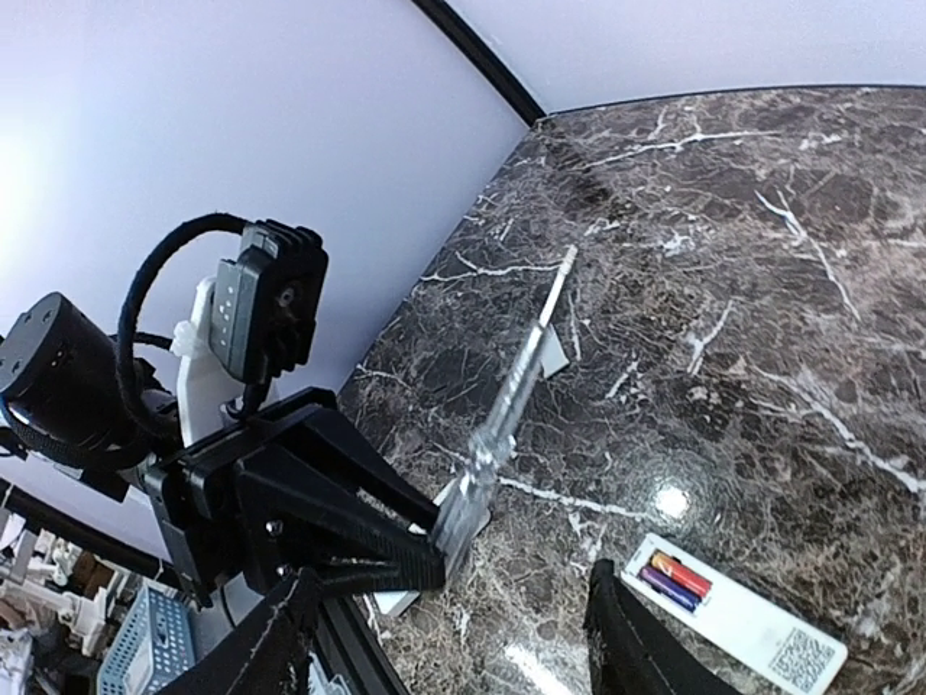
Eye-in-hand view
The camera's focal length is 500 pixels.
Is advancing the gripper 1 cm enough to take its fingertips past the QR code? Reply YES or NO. NO
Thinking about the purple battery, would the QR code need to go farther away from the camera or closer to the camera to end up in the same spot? farther
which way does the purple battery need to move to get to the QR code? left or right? right
